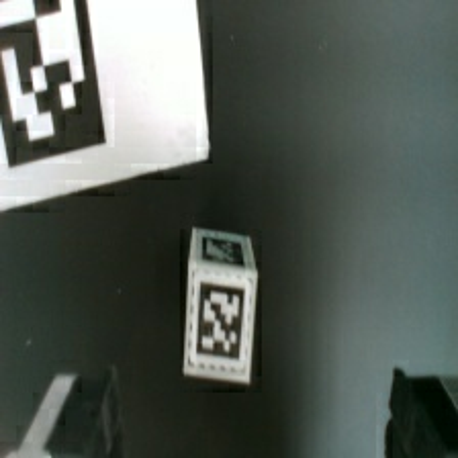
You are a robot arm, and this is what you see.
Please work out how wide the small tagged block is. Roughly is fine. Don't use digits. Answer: three centimetres
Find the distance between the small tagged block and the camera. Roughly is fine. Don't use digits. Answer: fourteen centimetres
